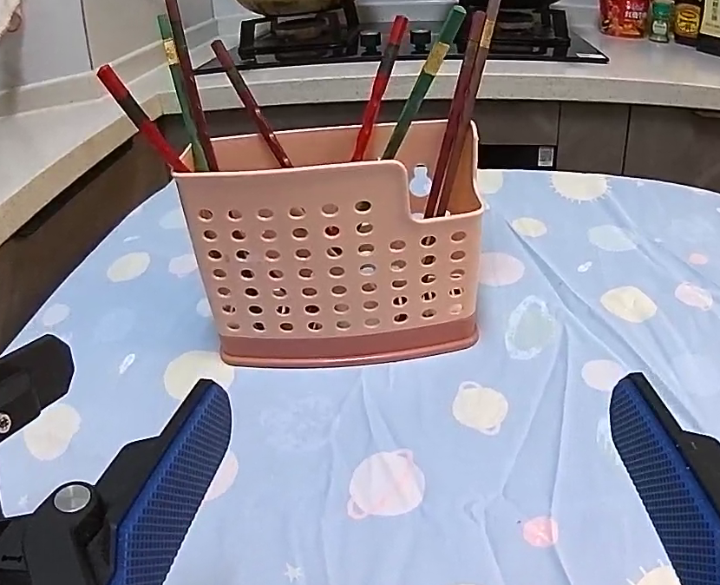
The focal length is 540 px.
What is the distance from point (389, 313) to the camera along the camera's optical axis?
13.83 inches

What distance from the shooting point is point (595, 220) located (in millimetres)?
491

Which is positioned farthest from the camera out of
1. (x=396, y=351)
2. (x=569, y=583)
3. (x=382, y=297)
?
(x=396, y=351)

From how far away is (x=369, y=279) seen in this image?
1.094ft

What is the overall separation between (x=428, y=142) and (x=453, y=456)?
0.199 meters

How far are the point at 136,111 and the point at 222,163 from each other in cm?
9.0

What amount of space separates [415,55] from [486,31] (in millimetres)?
583

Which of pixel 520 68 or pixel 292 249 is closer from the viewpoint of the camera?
pixel 292 249

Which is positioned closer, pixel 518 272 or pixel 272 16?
pixel 518 272

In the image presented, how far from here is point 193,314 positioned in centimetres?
42.4

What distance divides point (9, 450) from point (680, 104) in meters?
0.954

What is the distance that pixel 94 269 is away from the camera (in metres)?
0.493

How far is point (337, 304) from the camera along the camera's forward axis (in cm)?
34.4

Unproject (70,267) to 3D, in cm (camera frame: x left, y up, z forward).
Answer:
(40.6, 2.6, 67.5)

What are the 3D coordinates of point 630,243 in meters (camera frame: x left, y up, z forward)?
(-0.252, 0.043, 0.458)

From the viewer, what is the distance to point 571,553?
0.777ft

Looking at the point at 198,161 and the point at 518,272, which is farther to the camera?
the point at 518,272

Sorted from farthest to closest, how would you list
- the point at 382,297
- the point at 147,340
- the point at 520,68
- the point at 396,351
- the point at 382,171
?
the point at 520,68 → the point at 147,340 → the point at 396,351 → the point at 382,297 → the point at 382,171

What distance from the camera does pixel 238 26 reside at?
129.6 cm

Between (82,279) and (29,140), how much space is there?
1.386 feet

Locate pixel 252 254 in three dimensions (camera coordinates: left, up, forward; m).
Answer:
(0.065, 0.022, 0.324)

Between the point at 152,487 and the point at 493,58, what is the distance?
897mm

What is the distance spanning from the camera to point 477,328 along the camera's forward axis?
386 mm
